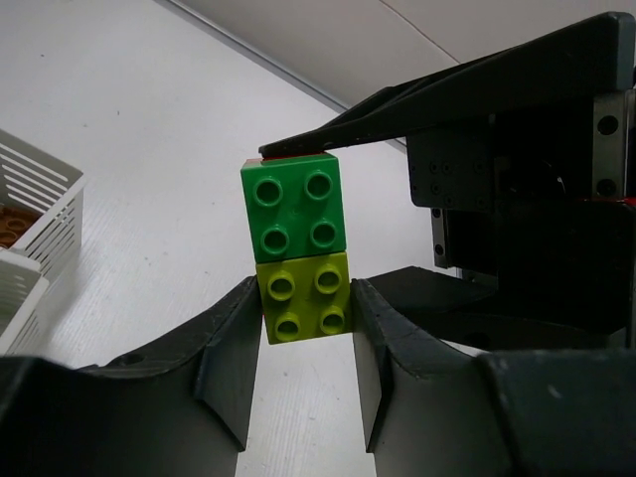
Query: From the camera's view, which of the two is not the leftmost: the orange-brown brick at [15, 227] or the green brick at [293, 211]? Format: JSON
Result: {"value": "the green brick"}
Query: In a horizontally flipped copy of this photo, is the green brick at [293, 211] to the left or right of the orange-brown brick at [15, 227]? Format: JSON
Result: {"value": "left"}
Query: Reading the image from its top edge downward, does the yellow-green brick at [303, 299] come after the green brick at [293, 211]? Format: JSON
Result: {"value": "yes"}
